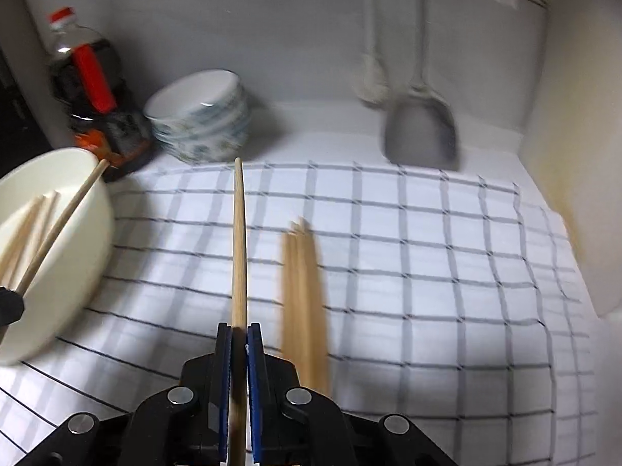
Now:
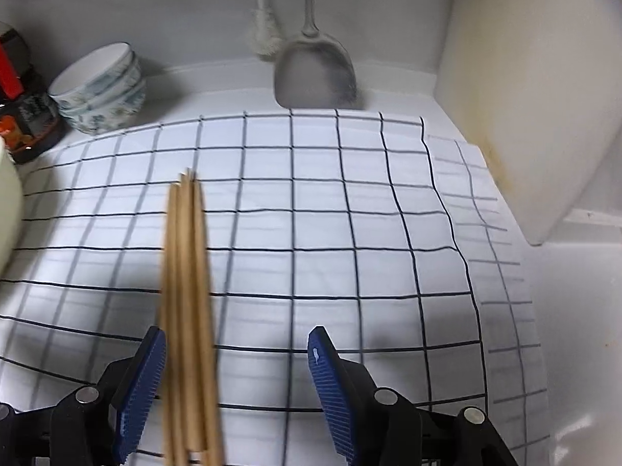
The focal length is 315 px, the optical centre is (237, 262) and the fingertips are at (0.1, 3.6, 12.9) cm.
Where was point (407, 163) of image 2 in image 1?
[503, 232]
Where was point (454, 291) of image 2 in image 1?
[537, 362]
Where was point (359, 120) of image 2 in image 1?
[462, 184]
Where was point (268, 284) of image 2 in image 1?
[382, 350]
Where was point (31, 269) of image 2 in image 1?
[122, 303]
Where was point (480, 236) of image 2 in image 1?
[560, 308]
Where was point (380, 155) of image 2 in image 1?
[480, 222]
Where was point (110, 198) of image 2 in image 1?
[216, 238]
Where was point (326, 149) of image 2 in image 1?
[433, 212]
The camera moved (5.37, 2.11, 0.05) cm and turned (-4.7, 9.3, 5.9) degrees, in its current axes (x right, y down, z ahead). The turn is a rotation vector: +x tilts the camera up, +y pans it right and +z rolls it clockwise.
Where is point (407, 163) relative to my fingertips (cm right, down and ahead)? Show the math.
Same point in image 1: (503, 232)
Lens distortion: significant, but it mostly cancels in the depth
Corrected for the turn = (503, 232) rotated by (4.7, -9.3, -5.9) degrees = (423, 188)
Parallax in y = 188 - 163 = 25 px
Pixels from centre = 188 - 262 = -74 px
Depth = (focal length · move down - pixels from centre · move ahead) / parallax = (315 · 2.11 - (-74) · 0.05) / 25 = (664.65 - (-3.7)) / 25 = 668.35 / 25 = 26.7 cm
Right of the camera ≈ 16.8 cm
Down from the camera ≈ -9.8 cm
From the fingertips = (right, down, depth) - fingertips = (16.8, -9.8, 26.7) - (0.1, 3.6, 12.9) = (16.7, -13.4, 13.8) cm
Between the fingers? no
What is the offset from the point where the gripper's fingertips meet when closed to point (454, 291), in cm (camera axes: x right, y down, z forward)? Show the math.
Same point in image 1: (537, 362)
Lens distortion: too large to triangulate
Depth ≈ 19.3 cm
Right of the camera ≈ 16.1 cm
Down from the camera ≈ 2.2 cm
From the fingertips = (right, down, depth) - fingertips = (16.1, 2.2, 19.3) - (0.1, 3.6, 12.9) = (16.0, -1.4, 6.4) cm
Between the fingers? no
